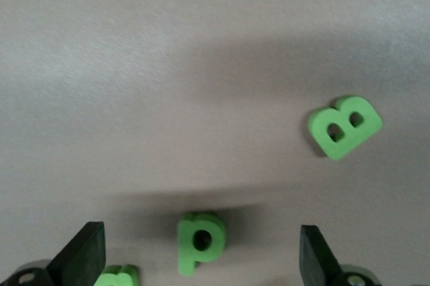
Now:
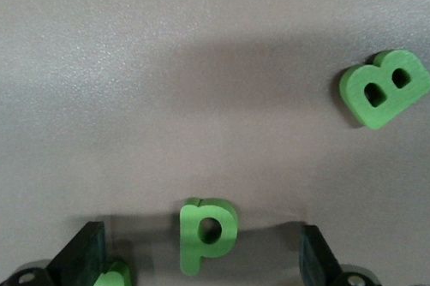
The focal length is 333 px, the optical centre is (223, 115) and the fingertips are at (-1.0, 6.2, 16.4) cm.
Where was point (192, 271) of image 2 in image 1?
[188, 272]
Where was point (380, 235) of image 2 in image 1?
[343, 244]
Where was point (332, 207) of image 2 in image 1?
[303, 220]
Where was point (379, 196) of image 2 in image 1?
[341, 212]
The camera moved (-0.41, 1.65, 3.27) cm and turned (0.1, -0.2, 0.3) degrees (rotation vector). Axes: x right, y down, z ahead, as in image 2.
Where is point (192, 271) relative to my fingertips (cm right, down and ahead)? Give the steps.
Match in image 1: (188, 272)
Lens distortion: small
With the camera's turn undone = (188, 272) rotated by (-0.1, 0.2, -0.3) degrees = (190, 273)
Parallax in x = 190 - 192 = -2 px, too small to triangulate
Depth ~ 14.5 cm
Right of the camera = (x - centre x) * depth / focal length = (192 - 223) * 14.5 / 333 = -1.3 cm
Down from the camera = (y - centre y) * depth / focal length = (271 - 115) * 14.5 / 333 = 6.8 cm
Offset = (right, down, depth) - fingertips = (-1.3, 6.8, 14.5) - (-1.0, 6.2, 16.4) = (-0.3, 0.6, -1.9) cm
Between the fingers? yes
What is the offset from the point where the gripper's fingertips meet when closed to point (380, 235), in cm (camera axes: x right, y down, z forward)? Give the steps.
Match in image 1: (343, 244)
Lens distortion: small
With the camera's turn undone = (343, 244) rotated by (-0.1, 0.2, -0.3) degrees = (345, 244)
Parallax in x = 345 - 380 = -35 px
Pixels from centre = 345 - 223 = 122 px
Depth = (focal length * move right - pixels from centre * move ahead) / parallax = (333 * (-0.41) - 122 * 3.27) / (-35) = (-136.53 - 398.94) / (-35) = -535.47 / (-35) = 15.3 cm
Right of the camera = (x - centre x) * depth / focal length = (380 - 223) * 15.3 / 333 = 7.2 cm
Down from the camera = (y - centre y) * depth / focal length = (235 - 115) * 15.3 / 333 = 5.5 cm
Offset = (right, down, depth) - fingertips = (7.2, 5.5, 15.3) - (-1.0, 6.2, 16.4) = (8.2, -0.7, -1.1) cm
Between the fingers? no
